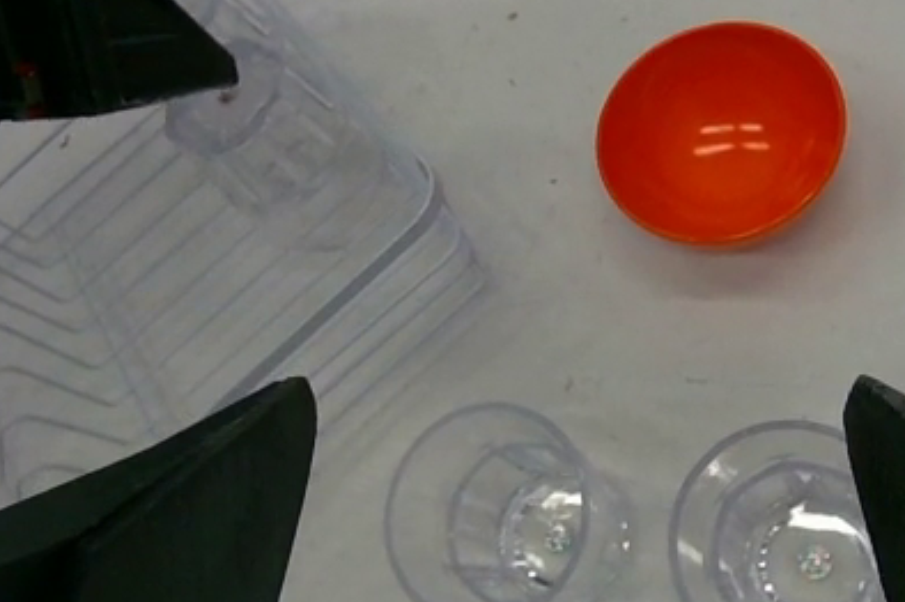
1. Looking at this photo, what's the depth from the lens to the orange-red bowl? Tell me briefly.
Roughly 43.5 centimeters.
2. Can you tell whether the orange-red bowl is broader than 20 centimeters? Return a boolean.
false
